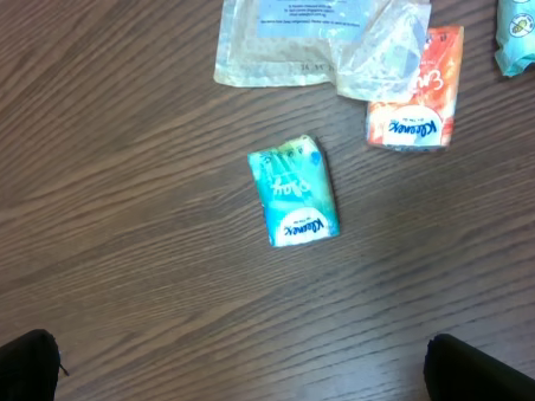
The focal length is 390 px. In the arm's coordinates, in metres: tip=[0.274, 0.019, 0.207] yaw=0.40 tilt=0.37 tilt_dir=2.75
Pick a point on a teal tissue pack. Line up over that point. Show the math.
Teal tissue pack: at (290, 175)
Spot straight below the gripper: (315, 219)
Offset right in the picture ≈ -0.018 m
Offset up in the picture ≈ 0.030 m
Picture right, in the arm's axes = (cos(yaw), sin(yaw)) = (cos(0.40), sin(0.40)) = (0.921, 0.389)
Picture up, in the arm's axes = (-sin(yaw), cos(yaw)) = (-0.389, 0.921)
Move = offset right * picture right + offset up * picture up = -0.018 * (0.921, 0.389) + 0.030 * (-0.389, 0.921) = (-0.028, 0.021) m
New position = tip + move = (0.274, 0.019) + (-0.028, 0.021) = (0.246, 0.040) m
Distance to move = sqrt((-0.028)^2 + 0.021^2) = 0.035 m
Lined up already (within 0.02 m)? 0.035 >= 0.02, so no
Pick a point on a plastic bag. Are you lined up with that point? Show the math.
Plastic bag: at (292, 41)
Spot straight below the gripper: (315, 219)
Offset right in the picture ≈ -0.019 m
Offset up in the picture ≈ 0.121 m
Picture right, in the arm's axes = (cos(yaw), sin(yaw)) = (cos(0.40), sin(0.40)) = (0.921, 0.389)
Picture up, in the arm's axes = (-sin(yaw), cos(yaw)) = (-0.389, 0.921)
Move = offset right * picture right + offset up * picture up = -0.019 * (0.921, 0.389) + 0.121 * (-0.389, 0.921) = (-0.065, 0.104) m
New position = tip + move = (0.274, 0.019) + (-0.065, 0.104) = (0.209, 0.123) m
Distance to move = sqrt((-0.065)^2 + 0.104^2) = 0.123 m
Lined up (within 0.02 m)? 0.123 >= 0.02, so no
